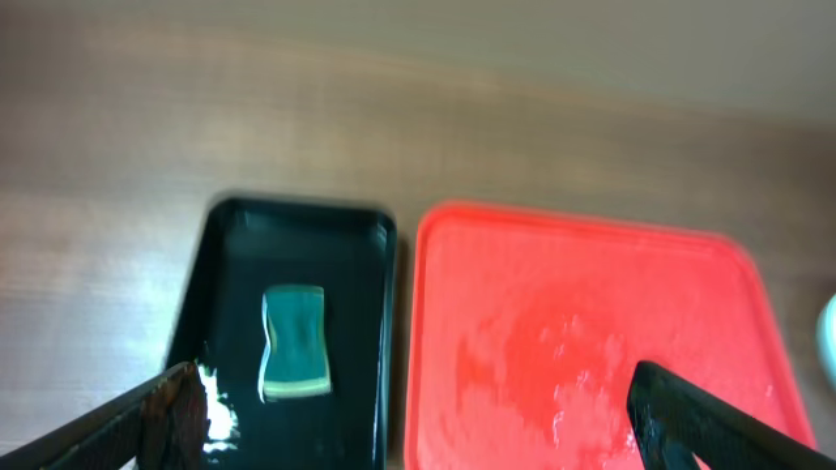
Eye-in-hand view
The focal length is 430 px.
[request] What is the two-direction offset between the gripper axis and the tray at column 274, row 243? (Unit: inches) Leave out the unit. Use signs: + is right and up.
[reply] [-5.9, -5.0]
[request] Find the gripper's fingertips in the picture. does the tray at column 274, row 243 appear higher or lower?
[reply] higher
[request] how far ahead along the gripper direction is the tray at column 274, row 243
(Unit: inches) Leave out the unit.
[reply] 12.6
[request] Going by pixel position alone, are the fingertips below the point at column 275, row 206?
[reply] yes
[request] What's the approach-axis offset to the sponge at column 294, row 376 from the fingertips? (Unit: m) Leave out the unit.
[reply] 0.202
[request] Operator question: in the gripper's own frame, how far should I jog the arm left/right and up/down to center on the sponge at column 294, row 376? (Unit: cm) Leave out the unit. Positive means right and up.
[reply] [-10.7, -19.6]
